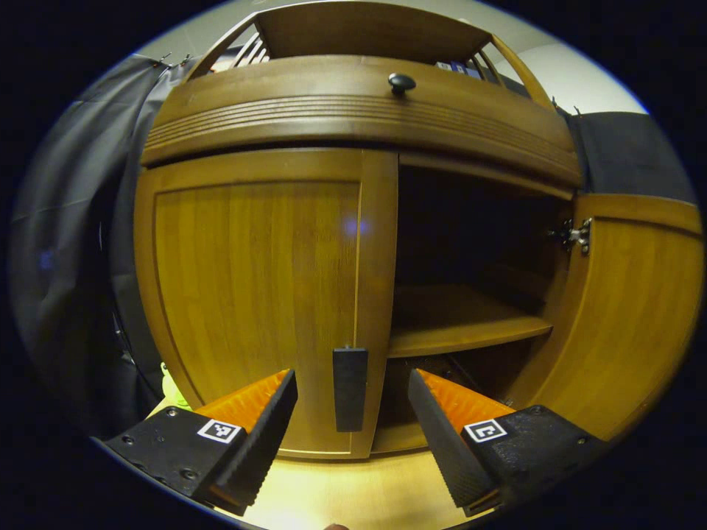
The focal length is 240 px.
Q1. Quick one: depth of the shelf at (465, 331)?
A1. About 10.2in from the camera.

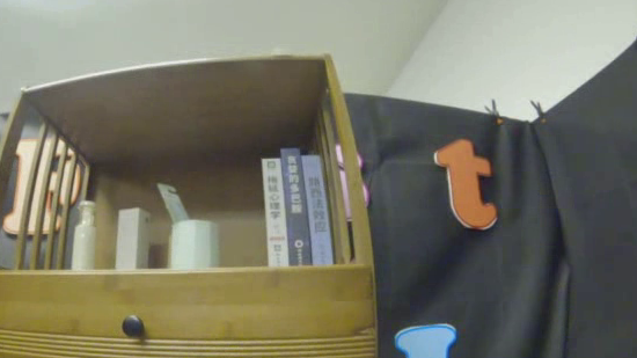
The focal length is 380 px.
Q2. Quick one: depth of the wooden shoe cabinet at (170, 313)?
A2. About 14.7in from the camera.

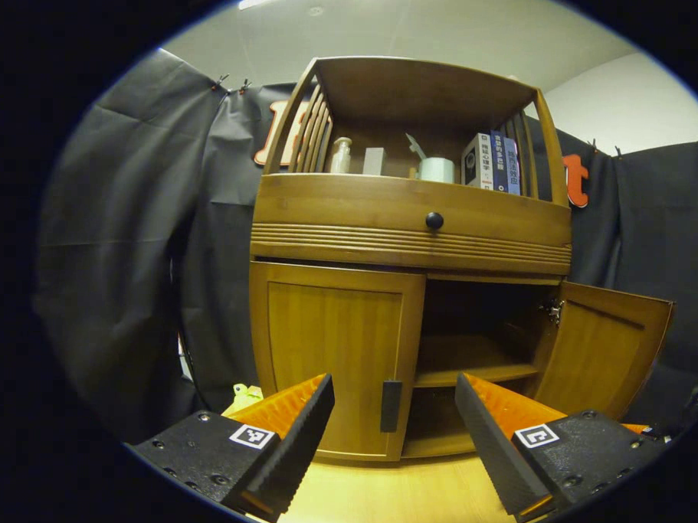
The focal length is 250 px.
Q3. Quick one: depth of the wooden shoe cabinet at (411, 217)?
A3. About 12.7in from the camera.

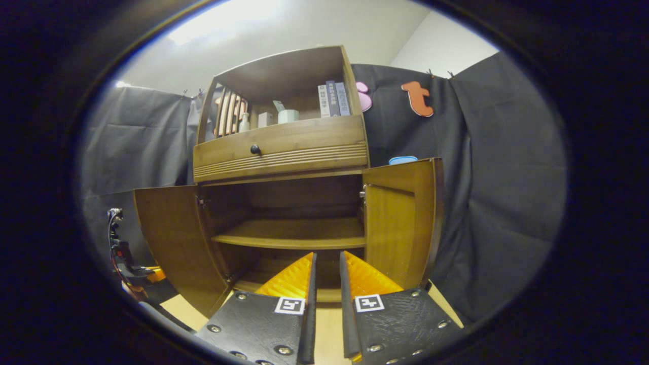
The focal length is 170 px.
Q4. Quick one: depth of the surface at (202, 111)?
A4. About 17.5in from the camera.

